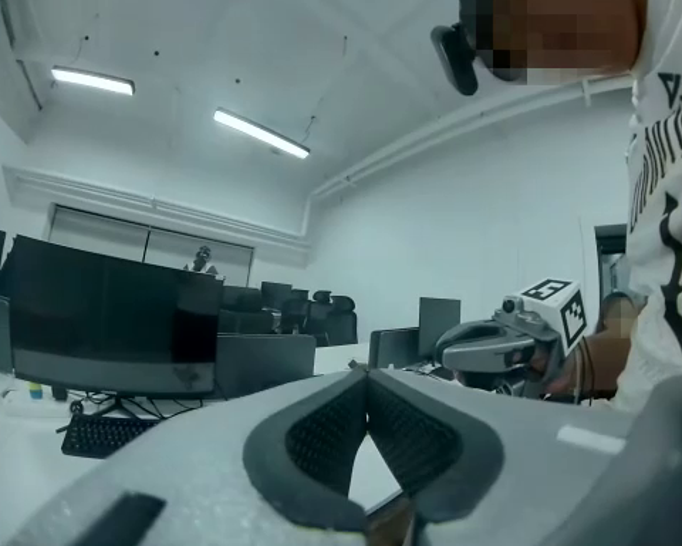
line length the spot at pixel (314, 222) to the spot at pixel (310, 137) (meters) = 1.8
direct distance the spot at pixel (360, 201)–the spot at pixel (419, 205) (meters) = 1.2
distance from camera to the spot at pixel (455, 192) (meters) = 1.9
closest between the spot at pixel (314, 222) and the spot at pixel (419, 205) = spot at pixel (419, 205)
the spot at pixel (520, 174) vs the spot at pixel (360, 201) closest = spot at pixel (520, 174)
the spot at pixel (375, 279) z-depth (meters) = 2.7
